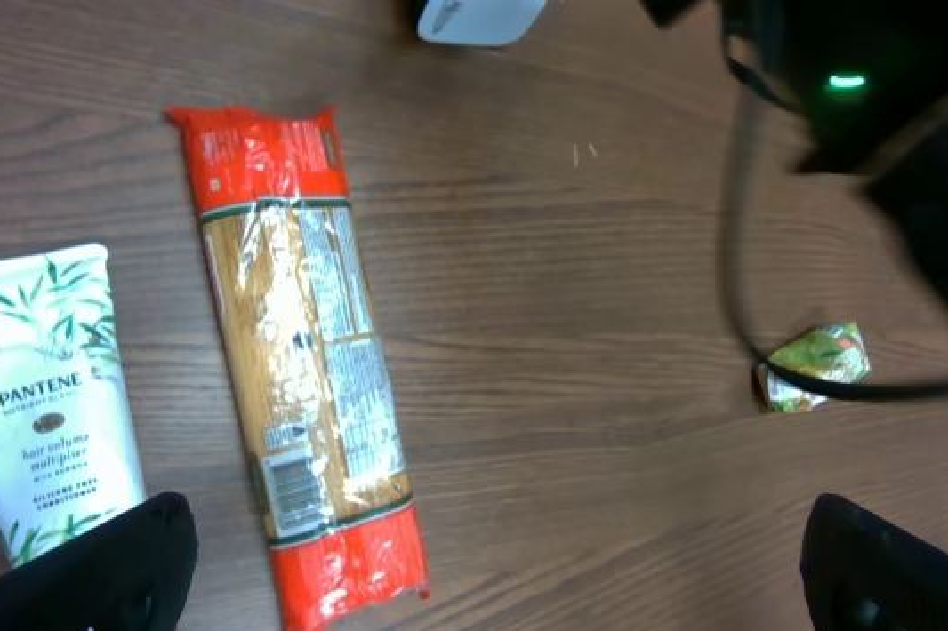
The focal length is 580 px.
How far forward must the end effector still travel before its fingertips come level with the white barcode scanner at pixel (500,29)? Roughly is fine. Approx. 39 cm
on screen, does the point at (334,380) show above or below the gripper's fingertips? Above
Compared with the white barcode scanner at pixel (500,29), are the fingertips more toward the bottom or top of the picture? Bottom
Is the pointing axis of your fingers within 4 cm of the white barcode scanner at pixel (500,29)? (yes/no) No
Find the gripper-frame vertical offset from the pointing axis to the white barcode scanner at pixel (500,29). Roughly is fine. 8 cm up
